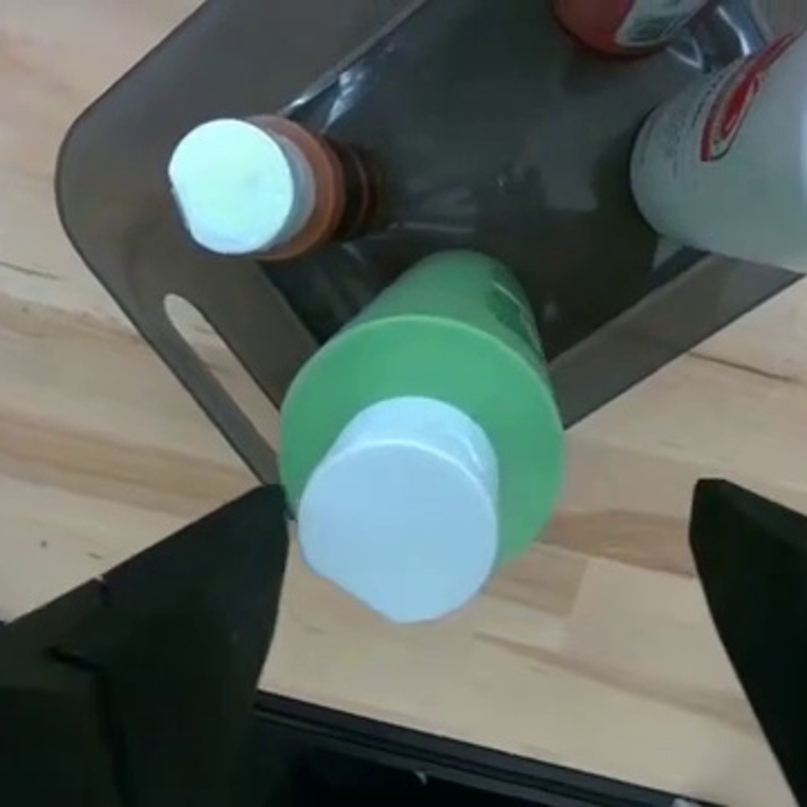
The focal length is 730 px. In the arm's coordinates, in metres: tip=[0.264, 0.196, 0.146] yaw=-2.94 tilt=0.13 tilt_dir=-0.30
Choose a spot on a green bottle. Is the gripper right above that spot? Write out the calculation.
Green bottle: pixel (424, 447)
Going straight down, the gripper lands at: (510, 527)
Gap right in the picture ~ -0.012 m
Gap up in the picture ~ 0.014 m
Picture right, in the arm's axes = (cos(yaw), sin(yaw)) = (cos(-2.94), sin(-2.94)) = (-0.980, -0.200)
Picture up, in the arm's axes = (-sin(yaw), cos(yaw)) = (0.200, -0.980)
Move = gap right * picture right + gap up * picture up = -0.012 * (-0.980, -0.200) + 0.014 * (0.200, -0.980) = (0.015, -0.011) m
Target = tip + move = (0.264, 0.196) + (0.015, -0.011) = (0.279, 0.185) m
Distance to move = sqrt(0.015**2 + (-0.011)**2) = 0.019 m
Lined up (within 0.02 m)? 0.019 < 0.02, so yes
